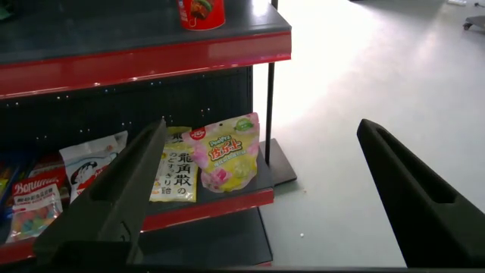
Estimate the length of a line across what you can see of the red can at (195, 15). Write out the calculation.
True size ≈ 6.2 cm
Opposite edges: (179, 15), (224, 15)
Apparent size = 224 − 179 = 45 px
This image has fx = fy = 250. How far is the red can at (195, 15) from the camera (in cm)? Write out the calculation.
Distance from the camera = focal length × true size / apparent size = 250 × 6.2 / 45 = 34.4 cm
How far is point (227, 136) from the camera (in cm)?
56.7
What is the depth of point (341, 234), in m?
1.183
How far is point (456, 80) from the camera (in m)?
2.052
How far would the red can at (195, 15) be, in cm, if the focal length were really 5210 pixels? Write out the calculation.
Distance from the camera = focal length × true size / apparent size = 5210 × 6.2 / 45 = 717.8 cm
